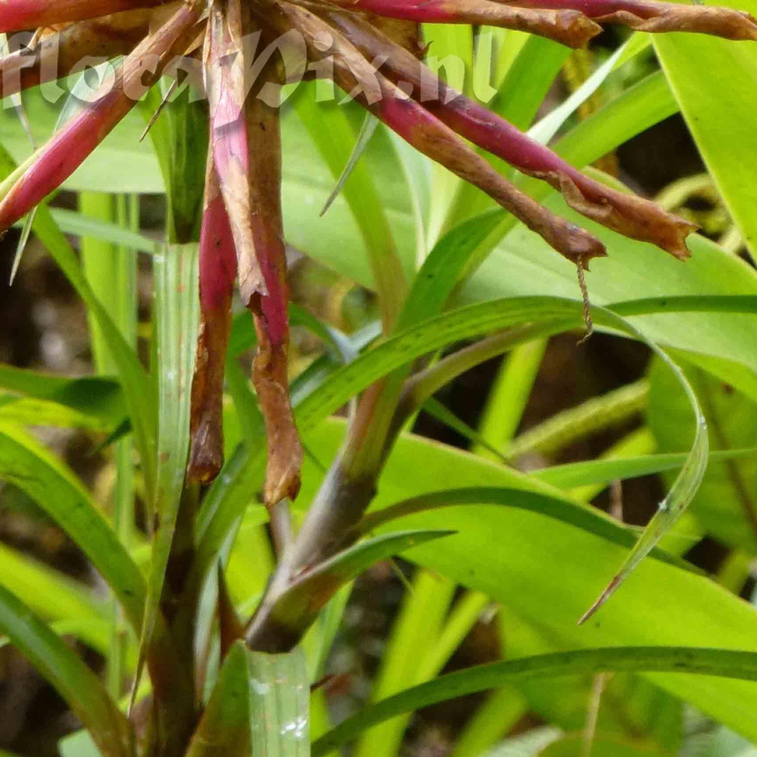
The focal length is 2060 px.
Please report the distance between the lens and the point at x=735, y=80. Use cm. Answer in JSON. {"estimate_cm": 53.9}
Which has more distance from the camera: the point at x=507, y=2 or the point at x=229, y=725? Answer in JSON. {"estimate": "point at x=229, y=725"}
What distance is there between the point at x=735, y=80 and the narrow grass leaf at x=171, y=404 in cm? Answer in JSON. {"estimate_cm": 17.5}
